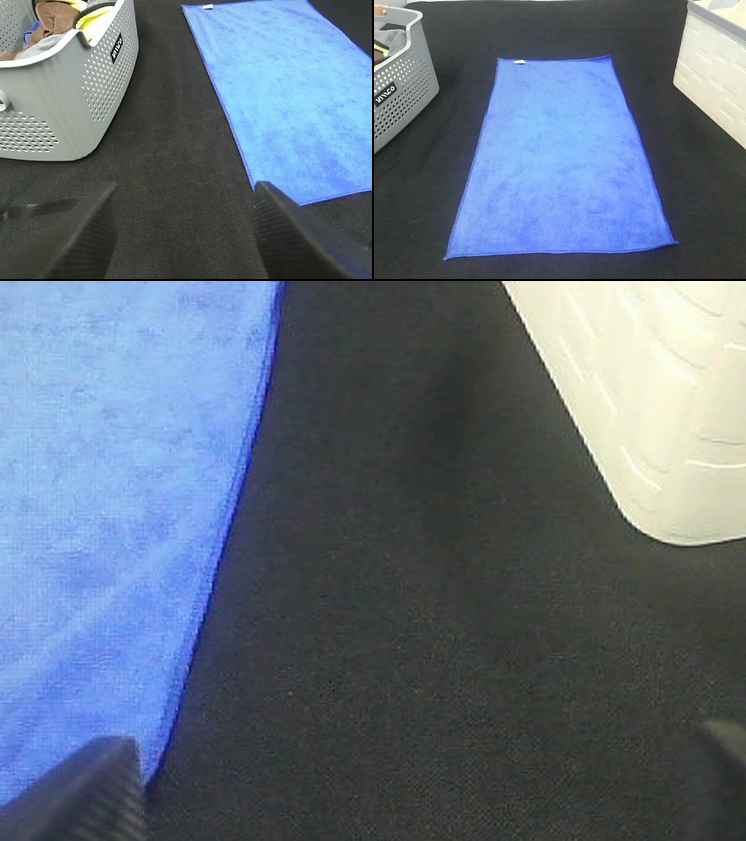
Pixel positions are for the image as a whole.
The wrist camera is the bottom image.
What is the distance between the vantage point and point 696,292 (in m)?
0.324

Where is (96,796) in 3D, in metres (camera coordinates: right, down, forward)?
(-0.031, 0.027, 0.103)

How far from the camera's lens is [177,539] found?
1.425ft

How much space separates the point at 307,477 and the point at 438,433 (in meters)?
0.076

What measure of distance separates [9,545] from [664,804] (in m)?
0.318

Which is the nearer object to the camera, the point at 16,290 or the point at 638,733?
the point at 638,733

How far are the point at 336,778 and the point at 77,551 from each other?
0.561 ft

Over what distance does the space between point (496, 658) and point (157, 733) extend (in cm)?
14.7

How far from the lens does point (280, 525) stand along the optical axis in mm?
437

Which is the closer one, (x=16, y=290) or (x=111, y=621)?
(x=111, y=621)

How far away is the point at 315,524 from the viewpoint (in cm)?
43.8

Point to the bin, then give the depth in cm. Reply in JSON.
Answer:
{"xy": [745, 365], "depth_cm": 33.4}

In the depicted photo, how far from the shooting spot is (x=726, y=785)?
0.104 metres

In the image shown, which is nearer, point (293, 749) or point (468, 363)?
point (293, 749)

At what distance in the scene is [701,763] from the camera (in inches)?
4.40

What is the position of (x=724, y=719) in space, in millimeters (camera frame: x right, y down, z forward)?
(148, 67, 373)

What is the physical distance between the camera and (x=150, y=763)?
14.38 inches

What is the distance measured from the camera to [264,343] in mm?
519
